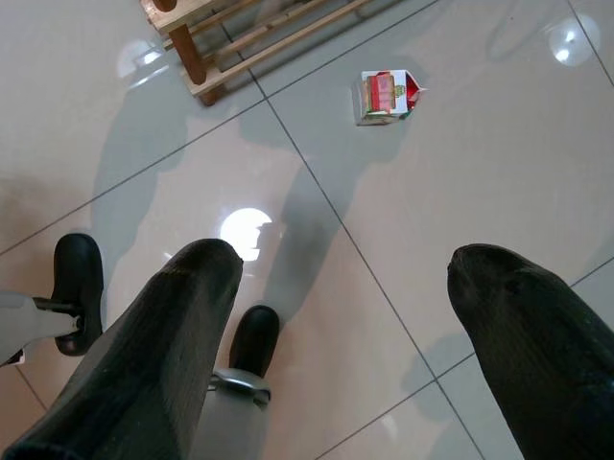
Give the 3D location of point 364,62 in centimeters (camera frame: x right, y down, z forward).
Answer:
(10.1, -28.7, 67.5)

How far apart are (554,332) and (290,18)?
0.627m

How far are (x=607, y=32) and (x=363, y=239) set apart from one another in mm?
625

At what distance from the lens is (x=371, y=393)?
670 millimetres

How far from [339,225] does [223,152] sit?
0.775ft

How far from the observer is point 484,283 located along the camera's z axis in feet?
0.271

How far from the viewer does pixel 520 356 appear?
0.229 ft

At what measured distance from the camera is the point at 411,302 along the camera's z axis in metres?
0.681

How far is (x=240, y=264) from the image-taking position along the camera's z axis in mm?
108

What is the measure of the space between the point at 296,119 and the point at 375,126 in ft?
0.459

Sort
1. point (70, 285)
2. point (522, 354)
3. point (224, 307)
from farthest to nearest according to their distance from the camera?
point (70, 285)
point (224, 307)
point (522, 354)

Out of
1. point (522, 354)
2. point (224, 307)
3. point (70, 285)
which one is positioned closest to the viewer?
point (522, 354)

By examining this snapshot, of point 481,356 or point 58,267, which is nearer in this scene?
point 481,356

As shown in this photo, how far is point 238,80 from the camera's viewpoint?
65.6 cm

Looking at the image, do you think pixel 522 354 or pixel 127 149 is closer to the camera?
pixel 522 354

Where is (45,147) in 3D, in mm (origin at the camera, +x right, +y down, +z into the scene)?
(-428, -129, 624)

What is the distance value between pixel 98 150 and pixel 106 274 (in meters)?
0.207

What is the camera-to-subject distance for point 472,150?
2.289 ft

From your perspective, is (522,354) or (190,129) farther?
(190,129)

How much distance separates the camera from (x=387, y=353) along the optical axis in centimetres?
67.2

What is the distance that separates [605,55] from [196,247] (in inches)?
37.19

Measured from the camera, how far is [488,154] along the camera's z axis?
701 mm

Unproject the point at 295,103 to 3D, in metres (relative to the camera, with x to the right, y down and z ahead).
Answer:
(-0.019, -0.211, 0.665)
